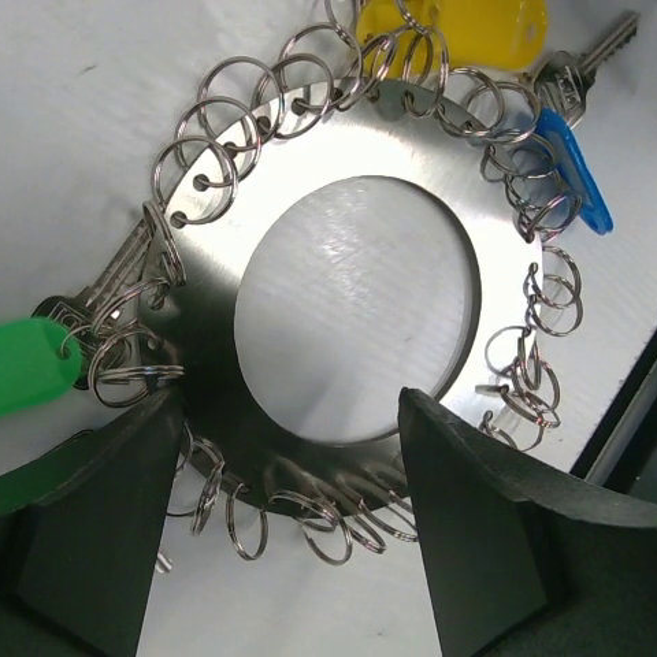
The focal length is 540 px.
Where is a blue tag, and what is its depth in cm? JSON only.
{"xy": [553, 129], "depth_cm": 16.5}
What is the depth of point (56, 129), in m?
0.125
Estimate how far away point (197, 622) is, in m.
0.170
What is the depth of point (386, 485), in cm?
18.0
